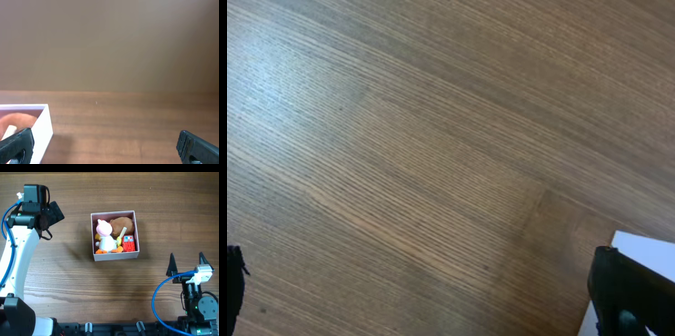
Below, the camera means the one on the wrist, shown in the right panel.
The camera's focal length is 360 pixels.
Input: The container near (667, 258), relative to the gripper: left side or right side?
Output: Right.
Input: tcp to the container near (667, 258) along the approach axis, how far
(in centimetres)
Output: That'd be 10.3 cm.
